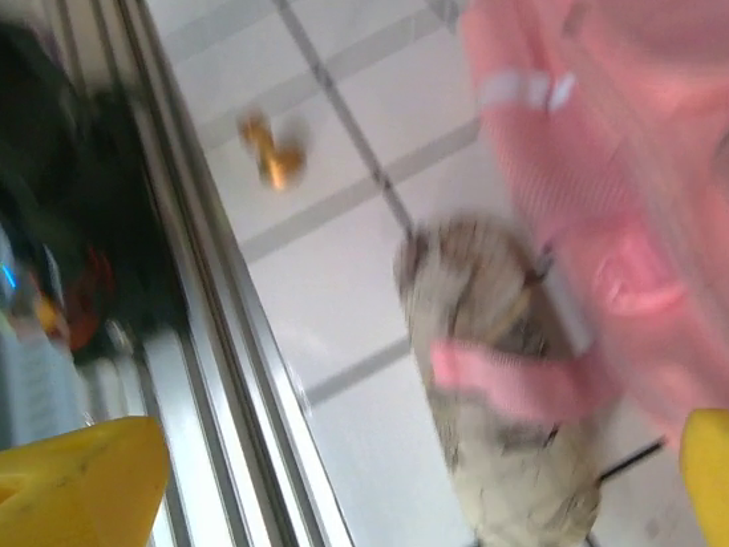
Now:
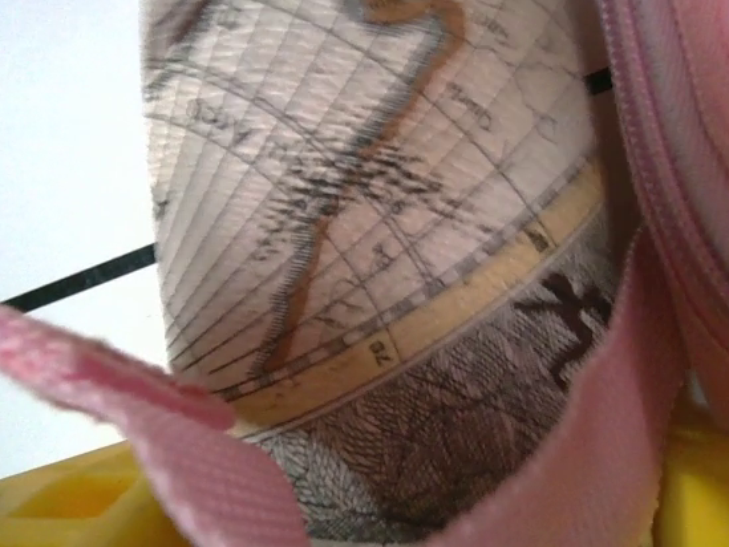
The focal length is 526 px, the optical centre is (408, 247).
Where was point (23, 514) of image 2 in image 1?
on the gripper
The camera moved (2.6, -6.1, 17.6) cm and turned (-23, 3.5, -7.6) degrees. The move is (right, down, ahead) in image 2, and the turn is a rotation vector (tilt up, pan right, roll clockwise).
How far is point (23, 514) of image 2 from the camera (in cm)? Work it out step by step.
Match in image 1: it moves with the camera, so can't triangulate
Depth ≈ 6.2 cm
